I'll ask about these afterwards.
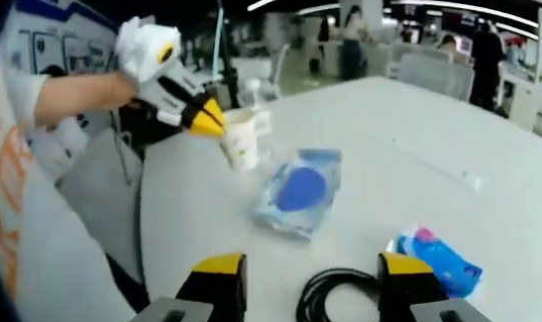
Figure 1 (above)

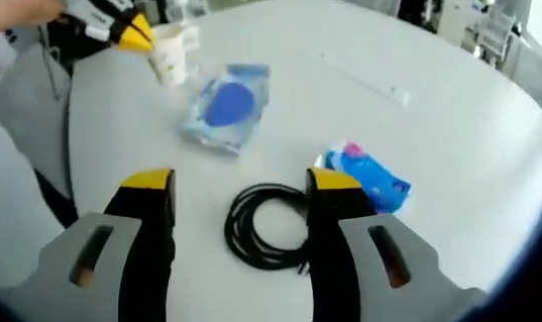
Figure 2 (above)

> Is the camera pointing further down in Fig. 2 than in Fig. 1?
yes
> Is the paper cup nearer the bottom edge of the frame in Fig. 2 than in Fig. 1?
no
